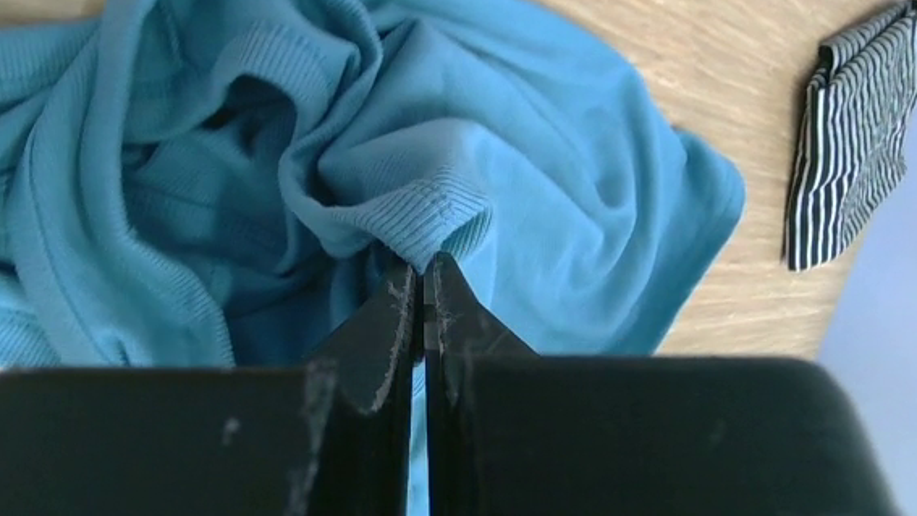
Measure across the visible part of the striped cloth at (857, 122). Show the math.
True span ~ 22.2 cm
Opposite edges: (819, 263), (889, 8)
Apparent span = sqrt((889 - 819)**2 + (263 - 8)**2) = 264 px
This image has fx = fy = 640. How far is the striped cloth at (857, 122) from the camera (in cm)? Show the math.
Depth = focal length * true span / apparent span = 640 * 22.2 / 264 = 53.8 cm
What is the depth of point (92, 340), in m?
0.18
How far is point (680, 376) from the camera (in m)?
0.03
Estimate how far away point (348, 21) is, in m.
0.21
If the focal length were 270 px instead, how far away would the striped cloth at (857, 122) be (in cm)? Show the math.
Depth = focal length * true span / apparent span = 270 * 22.2 / 264 = 22.7 cm
